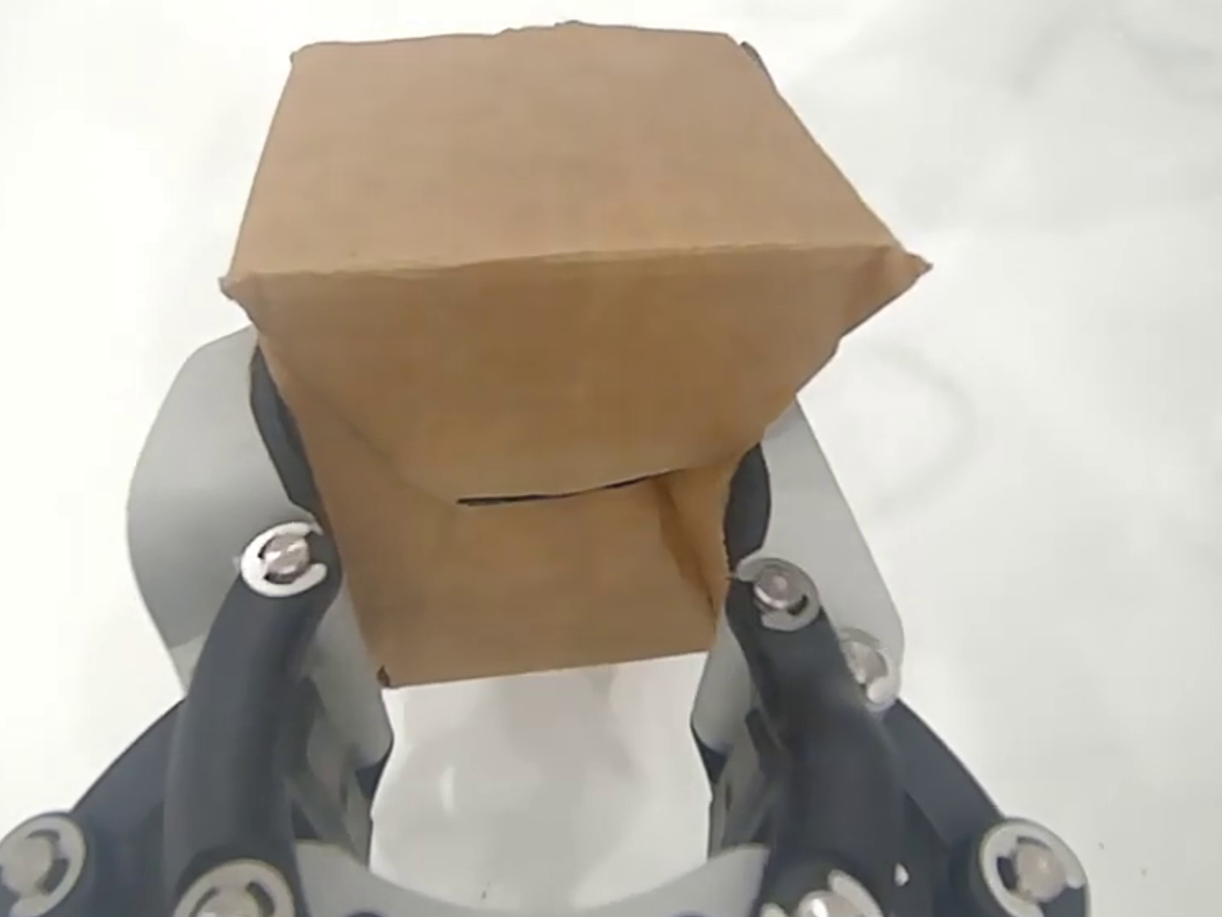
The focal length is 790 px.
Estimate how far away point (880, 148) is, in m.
0.254
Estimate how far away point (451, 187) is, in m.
0.093
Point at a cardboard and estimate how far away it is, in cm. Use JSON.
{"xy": [535, 276], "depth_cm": 8.5}
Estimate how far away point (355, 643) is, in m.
0.091
